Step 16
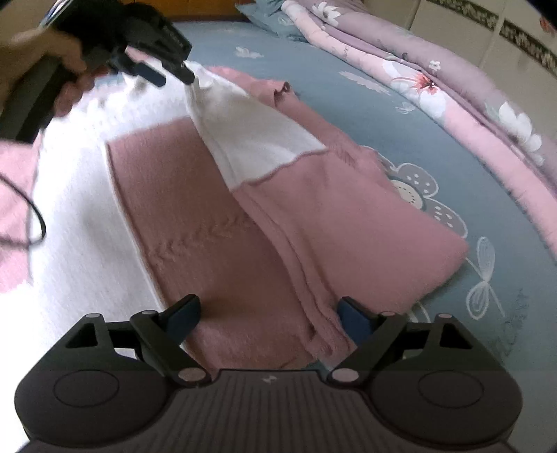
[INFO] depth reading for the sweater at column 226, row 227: 18.7 cm.
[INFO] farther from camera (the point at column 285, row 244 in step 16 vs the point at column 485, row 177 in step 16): The point at column 485, row 177 in step 16.
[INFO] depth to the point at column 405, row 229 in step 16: 20.3 cm.
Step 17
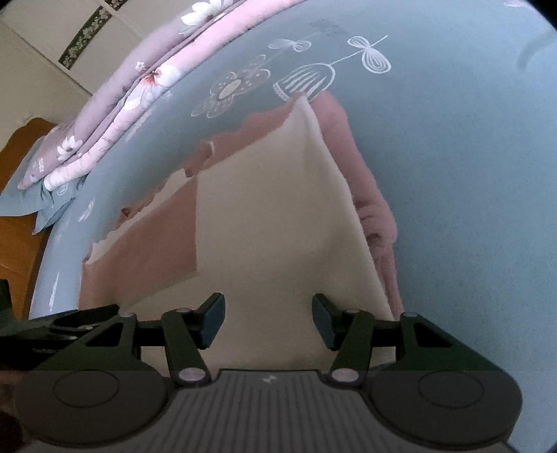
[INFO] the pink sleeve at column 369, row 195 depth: 15.4 cm.
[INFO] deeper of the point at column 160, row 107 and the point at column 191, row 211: The point at column 160, row 107.
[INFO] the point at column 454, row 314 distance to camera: 11.1 cm.
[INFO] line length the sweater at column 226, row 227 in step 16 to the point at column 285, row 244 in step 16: 4.5 cm.
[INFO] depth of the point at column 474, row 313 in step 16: 18.4 cm.
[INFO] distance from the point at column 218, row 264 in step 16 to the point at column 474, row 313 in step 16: 23.6 cm.
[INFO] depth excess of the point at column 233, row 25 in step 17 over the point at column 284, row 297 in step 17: 39.3 cm.
